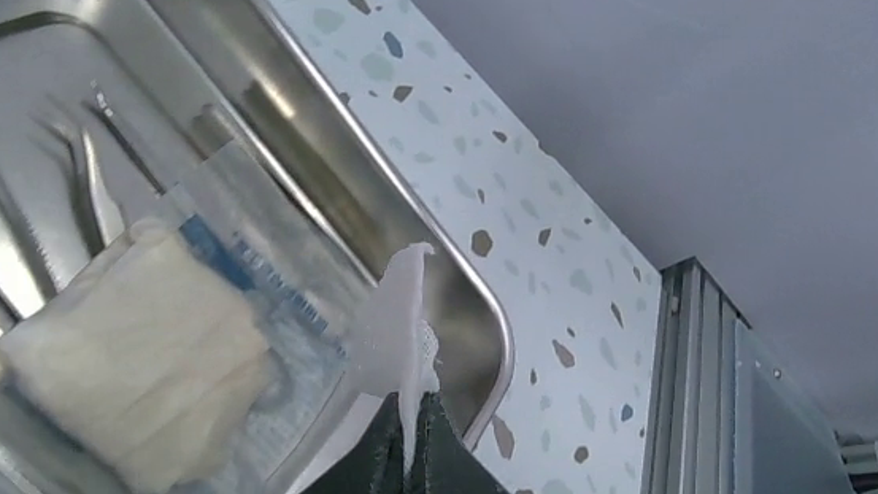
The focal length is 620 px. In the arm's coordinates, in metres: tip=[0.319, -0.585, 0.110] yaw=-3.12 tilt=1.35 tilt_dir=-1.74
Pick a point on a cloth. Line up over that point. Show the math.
Cloth: at (145, 358)
Spot straight below the gripper: (253, 459)
Error right in the picture: about -0.047 m
Error up in the picture: about 0.019 m
Picture right, in the arm's axes = (cos(yaw), sin(yaw)) = (cos(-3.12), sin(-3.12)) = (-1.000, -0.022)
Picture up, in the arm's axes = (-sin(yaw), cos(yaw)) = (0.022, -1.000)
Move = error right * picture right + error up * picture up = -0.047 * (-1.000, -0.022) + 0.019 * (0.022, -1.000) = (0.047, -0.018) m
Goal = tip + move = (0.319, -0.585) + (0.047, -0.018) = (0.366, -0.603) m
Length of the move = sqrt(0.047^2 + (-0.018)^2) = 0.050 m
Already lined up (within 0.02 m)? 0.050 >= 0.02, so no
